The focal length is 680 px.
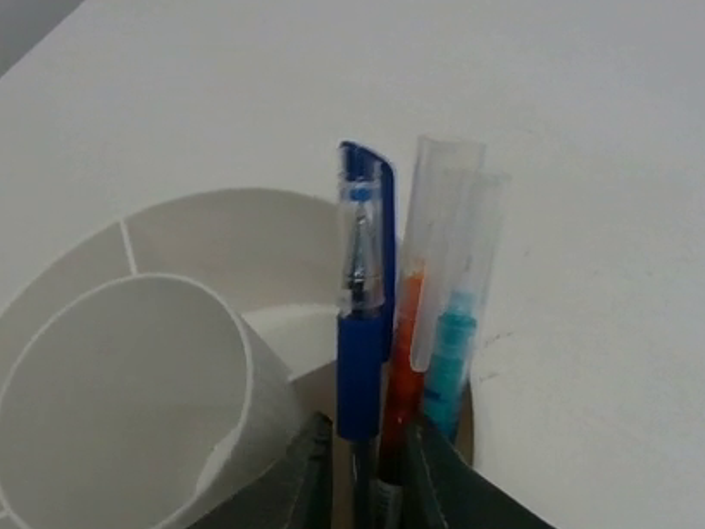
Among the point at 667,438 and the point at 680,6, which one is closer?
the point at 667,438

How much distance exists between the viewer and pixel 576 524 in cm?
21.2

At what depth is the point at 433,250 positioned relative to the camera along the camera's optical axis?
14.6 cm

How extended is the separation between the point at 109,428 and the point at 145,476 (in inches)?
0.76

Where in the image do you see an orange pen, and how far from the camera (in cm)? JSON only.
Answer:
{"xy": [407, 347], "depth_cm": 14.9}

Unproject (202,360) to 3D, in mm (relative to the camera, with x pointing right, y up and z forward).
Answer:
(-38, -25, 171)

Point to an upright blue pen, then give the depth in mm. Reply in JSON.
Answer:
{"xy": [364, 304], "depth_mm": 149}

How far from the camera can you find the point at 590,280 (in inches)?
10.12

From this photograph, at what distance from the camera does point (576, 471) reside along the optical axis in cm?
22.1

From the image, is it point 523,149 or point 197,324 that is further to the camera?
point 523,149

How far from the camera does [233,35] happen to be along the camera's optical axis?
38.8 cm

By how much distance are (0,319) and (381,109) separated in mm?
197

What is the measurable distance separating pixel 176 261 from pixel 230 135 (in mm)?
146

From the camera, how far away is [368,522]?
14.0 cm

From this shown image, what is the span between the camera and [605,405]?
23.0 cm

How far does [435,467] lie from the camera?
0.106 meters

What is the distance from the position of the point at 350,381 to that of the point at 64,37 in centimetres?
36.8

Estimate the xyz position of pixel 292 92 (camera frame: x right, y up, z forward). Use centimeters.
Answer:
(-3.0, 8.6, 35.2)

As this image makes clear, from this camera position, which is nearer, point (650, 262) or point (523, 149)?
point (650, 262)
